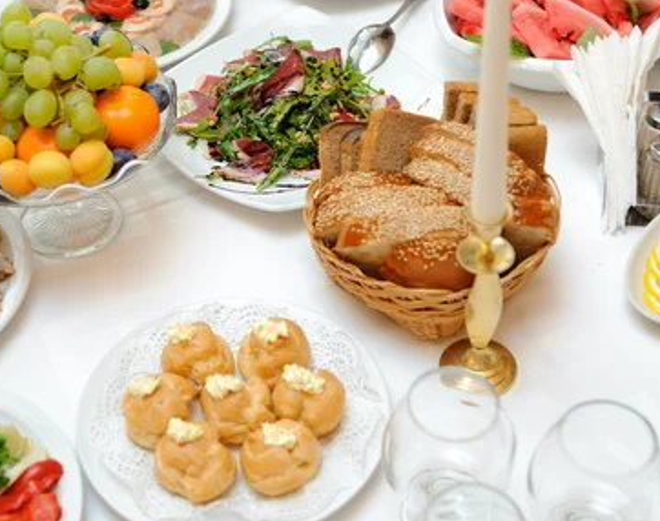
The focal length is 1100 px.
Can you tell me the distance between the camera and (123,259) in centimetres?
148

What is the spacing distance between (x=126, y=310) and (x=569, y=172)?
0.65m

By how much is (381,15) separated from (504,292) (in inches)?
28.2

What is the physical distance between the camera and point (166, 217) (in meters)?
1.54

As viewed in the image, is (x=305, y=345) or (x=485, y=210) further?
(x=305, y=345)

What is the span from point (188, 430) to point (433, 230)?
362 mm

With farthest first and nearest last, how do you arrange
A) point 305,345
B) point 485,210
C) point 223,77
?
point 223,77, point 305,345, point 485,210

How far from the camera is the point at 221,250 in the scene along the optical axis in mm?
1487

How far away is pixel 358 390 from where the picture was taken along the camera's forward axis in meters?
1.26

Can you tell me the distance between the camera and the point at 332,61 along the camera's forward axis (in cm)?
164

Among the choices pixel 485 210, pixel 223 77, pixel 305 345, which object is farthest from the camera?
pixel 223 77

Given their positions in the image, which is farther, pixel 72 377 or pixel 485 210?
pixel 72 377

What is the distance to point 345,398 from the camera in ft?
4.08

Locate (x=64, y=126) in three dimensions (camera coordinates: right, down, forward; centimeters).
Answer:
(-33, -17, 134)

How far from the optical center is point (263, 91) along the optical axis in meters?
1.60

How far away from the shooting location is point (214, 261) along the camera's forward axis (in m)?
1.47

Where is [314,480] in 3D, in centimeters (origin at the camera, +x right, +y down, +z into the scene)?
(-2, 23, 118)

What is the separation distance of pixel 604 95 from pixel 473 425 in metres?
0.61

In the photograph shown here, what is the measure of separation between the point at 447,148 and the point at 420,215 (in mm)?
127

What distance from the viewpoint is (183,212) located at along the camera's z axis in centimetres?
154

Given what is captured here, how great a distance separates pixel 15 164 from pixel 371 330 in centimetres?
48

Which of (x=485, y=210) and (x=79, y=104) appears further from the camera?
(x=79, y=104)

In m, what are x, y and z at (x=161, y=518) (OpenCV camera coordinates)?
(-0.17, 0.27, 1.14)
